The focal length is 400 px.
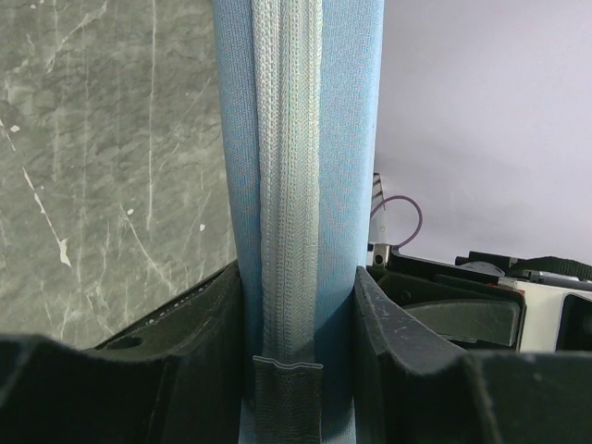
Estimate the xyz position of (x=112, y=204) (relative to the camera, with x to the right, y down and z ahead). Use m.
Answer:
(-0.216, -0.020, 0.486)

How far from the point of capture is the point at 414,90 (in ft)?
2.517

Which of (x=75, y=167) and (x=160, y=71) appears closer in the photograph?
(x=75, y=167)

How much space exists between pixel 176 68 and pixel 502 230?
654mm

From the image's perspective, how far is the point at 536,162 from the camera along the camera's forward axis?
0.676 m

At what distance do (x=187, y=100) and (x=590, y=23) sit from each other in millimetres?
586

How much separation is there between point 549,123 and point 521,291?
0.568 m

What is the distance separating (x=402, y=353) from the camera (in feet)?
0.227

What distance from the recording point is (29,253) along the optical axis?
429 millimetres

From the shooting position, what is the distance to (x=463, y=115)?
2.376 feet

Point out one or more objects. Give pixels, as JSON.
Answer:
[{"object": "grey ribbed band", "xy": [289, 185]}]

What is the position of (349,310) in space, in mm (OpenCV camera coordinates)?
(16, 26, 118)

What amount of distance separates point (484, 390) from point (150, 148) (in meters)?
0.530

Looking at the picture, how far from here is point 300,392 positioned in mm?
115

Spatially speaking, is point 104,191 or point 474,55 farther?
point 474,55

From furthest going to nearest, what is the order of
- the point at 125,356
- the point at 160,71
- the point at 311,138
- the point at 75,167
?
the point at 160,71 → the point at 75,167 → the point at 311,138 → the point at 125,356

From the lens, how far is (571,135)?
624 mm

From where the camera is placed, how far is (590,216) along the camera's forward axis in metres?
0.658
